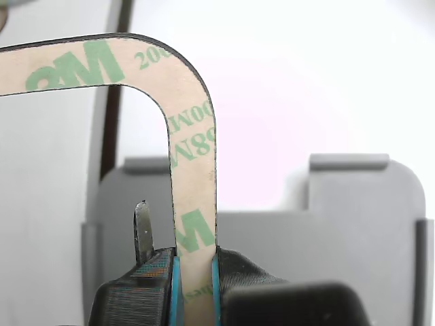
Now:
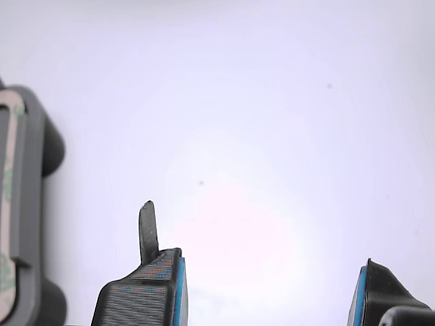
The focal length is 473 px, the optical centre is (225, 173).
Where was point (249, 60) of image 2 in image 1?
out of view
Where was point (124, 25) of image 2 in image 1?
out of view
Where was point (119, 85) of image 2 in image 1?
out of view
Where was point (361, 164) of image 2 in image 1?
out of view
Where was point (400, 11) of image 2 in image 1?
out of view
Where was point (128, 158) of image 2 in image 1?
out of view
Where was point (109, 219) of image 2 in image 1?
out of view
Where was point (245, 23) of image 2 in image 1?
out of view
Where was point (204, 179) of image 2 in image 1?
out of view
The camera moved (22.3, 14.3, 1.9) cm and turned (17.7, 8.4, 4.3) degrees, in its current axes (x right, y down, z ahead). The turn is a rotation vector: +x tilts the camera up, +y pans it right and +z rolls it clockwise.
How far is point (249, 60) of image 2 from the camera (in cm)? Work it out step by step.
Same point in image 1: out of view, so can't triangulate
Depth by eye ≈ 35.3 cm
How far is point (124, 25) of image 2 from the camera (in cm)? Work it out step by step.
Same point in image 1: out of view, so can't triangulate
Depth by eye ≈ 37.9 cm
